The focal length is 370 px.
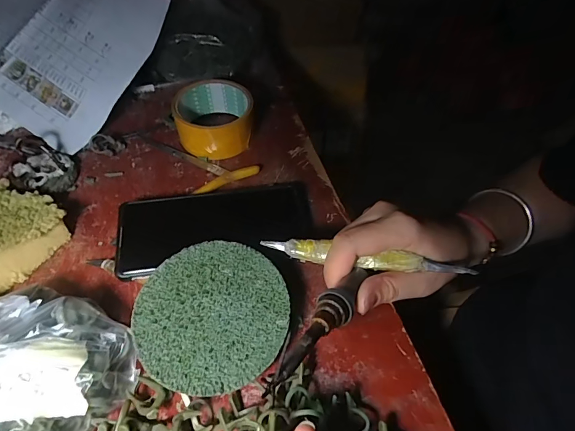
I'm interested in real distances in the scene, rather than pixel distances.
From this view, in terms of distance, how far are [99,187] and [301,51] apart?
0.49 metres

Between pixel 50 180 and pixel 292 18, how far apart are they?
2.073 feet

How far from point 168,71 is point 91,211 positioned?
222 mm

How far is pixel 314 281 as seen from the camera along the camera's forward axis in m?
0.31

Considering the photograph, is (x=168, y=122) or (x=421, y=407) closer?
(x=421, y=407)

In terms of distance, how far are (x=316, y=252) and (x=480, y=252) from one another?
0.14 m

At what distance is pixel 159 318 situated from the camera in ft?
0.85

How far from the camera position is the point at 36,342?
22.6 centimetres

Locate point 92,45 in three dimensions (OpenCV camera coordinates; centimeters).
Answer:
(-22.8, -19.8, 42.9)

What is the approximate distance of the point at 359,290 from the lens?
0.24 meters

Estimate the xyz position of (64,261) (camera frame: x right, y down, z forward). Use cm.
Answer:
(-19.6, 4.0, 32.3)

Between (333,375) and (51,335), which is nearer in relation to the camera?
(51,335)

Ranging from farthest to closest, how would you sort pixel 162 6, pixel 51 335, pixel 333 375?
pixel 162 6 → pixel 333 375 → pixel 51 335

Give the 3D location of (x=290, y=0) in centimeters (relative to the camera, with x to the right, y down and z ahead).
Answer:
(0.6, -43.0, 73.5)

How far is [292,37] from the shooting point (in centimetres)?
68.8

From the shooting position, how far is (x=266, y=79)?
21.61 inches

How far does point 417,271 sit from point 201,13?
439mm

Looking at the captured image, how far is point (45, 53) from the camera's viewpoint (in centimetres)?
43.3

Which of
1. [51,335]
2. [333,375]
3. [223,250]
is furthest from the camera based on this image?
[223,250]

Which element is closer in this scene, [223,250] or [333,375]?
[333,375]

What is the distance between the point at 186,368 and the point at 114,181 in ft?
0.76

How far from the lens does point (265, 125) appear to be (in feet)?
1.49

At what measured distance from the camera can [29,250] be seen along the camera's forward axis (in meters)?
0.31
